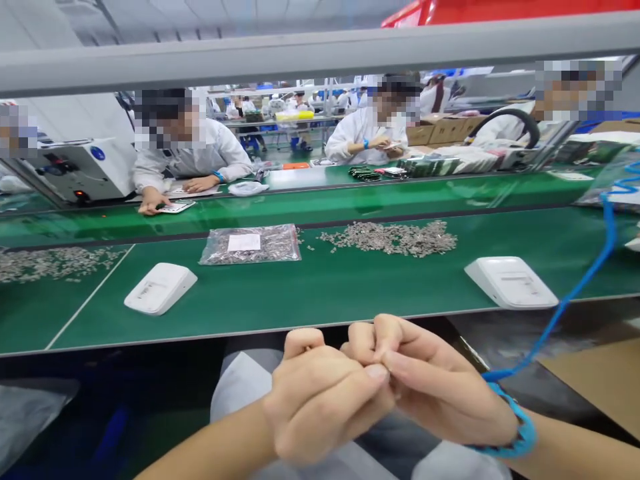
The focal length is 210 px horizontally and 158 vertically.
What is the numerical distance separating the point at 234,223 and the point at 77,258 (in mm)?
1014

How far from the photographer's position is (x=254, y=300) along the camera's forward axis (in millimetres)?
595

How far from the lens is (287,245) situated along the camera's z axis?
54.2 cm

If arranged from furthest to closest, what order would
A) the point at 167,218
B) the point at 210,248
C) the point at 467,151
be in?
the point at 467,151 → the point at 167,218 → the point at 210,248

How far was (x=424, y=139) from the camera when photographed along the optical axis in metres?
2.976

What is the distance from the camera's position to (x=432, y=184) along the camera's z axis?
4.191ft

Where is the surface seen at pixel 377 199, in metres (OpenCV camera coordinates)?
(0.353, -0.347, 1.420)

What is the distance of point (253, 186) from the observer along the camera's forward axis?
869mm

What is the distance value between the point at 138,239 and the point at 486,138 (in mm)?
2069

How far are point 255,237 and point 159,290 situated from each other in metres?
0.266

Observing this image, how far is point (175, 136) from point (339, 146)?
81.0 cm

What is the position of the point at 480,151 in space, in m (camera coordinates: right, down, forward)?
(0.726, -0.541, 1.089)

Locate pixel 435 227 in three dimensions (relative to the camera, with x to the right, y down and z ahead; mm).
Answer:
(300, -46, 609)

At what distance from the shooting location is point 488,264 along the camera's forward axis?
1.564 feet

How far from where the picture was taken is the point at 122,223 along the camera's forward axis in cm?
81.3

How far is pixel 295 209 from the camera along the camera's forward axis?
1.390 meters

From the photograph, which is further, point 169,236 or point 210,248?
point 169,236

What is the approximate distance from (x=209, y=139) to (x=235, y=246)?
78.1 centimetres

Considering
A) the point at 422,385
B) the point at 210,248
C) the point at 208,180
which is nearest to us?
the point at 422,385

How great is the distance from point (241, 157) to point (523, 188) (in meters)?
1.460

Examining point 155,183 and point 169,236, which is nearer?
point 155,183

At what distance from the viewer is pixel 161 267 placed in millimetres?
418
